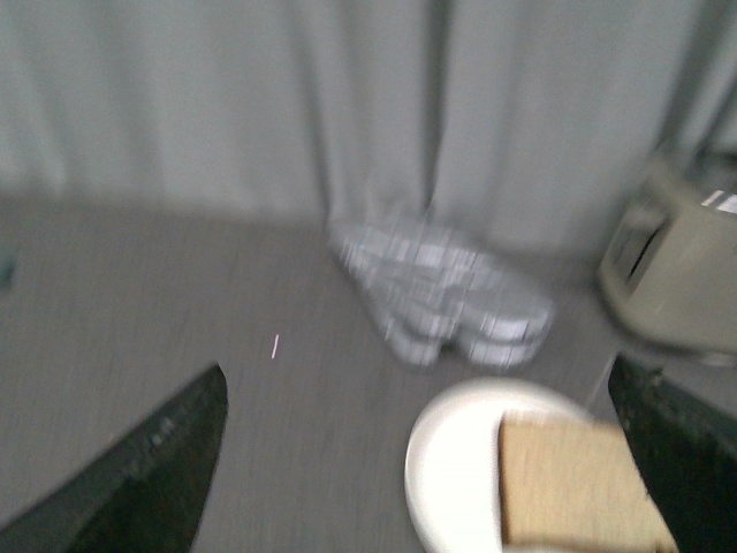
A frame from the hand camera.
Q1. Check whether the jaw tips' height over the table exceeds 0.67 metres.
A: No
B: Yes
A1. A

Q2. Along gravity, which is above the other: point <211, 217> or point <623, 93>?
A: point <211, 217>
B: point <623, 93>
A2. B

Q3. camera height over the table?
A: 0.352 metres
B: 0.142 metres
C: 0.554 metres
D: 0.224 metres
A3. A

